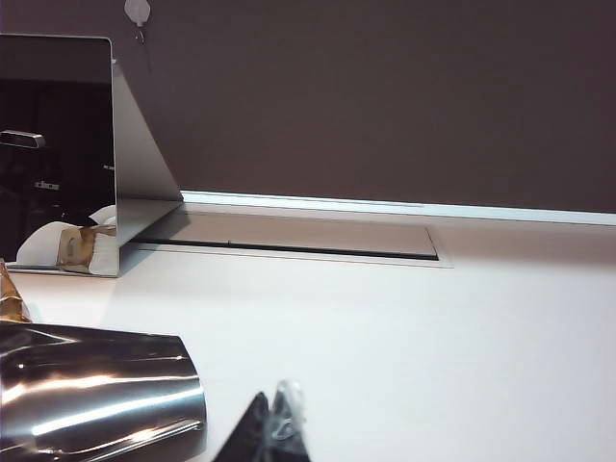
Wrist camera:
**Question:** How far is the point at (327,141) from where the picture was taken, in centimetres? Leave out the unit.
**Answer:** 59.2

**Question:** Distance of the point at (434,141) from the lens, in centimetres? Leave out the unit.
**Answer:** 58.6

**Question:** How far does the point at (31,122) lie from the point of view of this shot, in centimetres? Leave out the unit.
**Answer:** 42.8

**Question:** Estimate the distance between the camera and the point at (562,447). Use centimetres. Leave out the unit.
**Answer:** 28.4

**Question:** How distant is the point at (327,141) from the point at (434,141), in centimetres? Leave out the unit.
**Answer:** 14.3

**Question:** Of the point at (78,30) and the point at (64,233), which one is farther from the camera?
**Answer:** point at (78,30)

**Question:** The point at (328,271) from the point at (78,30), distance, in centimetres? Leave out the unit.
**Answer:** 42.7

